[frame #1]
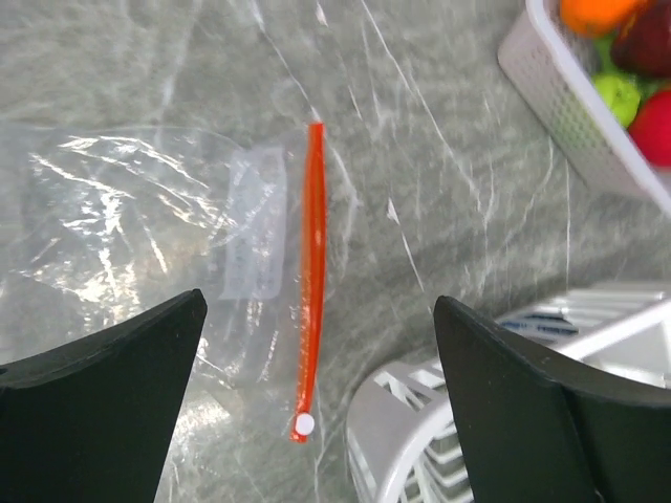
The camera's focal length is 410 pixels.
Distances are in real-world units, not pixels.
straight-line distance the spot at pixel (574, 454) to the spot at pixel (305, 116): 36.2 centimeters
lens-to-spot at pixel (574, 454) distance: 6.3 centimeters
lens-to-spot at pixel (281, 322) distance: 38.0 centimeters
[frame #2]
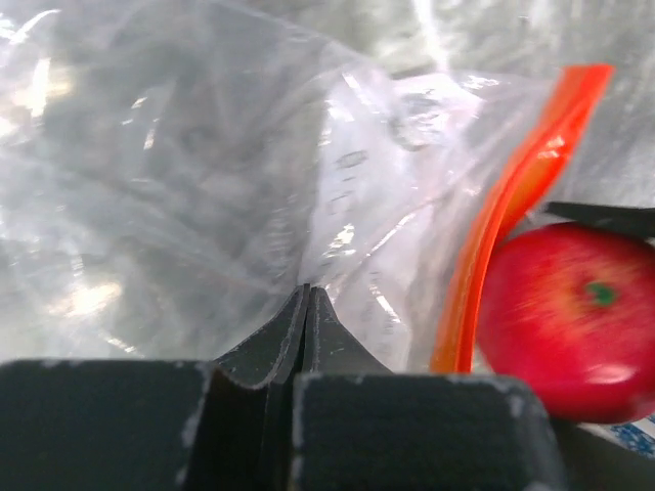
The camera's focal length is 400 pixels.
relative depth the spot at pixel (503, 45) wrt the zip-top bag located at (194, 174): 2.5 centimeters
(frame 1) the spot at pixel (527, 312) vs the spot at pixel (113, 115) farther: the spot at pixel (527, 312)
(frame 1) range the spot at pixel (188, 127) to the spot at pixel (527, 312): 36.6 centimeters
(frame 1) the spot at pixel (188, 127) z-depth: 35.7 centimeters
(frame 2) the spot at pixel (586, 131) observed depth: 18.0 centimeters
